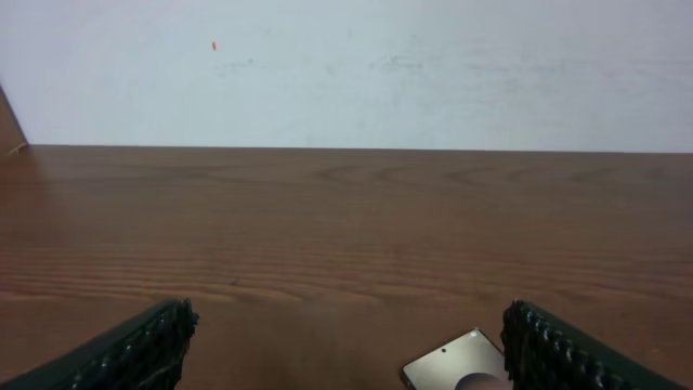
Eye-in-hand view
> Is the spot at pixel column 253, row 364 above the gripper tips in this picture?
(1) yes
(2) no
(2) no
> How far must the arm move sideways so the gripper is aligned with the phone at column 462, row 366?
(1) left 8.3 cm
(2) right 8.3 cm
(2) right 8.3 cm
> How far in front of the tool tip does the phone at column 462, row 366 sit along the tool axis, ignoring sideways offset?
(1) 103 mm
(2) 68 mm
(1) 103 mm
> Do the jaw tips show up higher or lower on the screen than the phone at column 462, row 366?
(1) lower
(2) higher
(2) higher
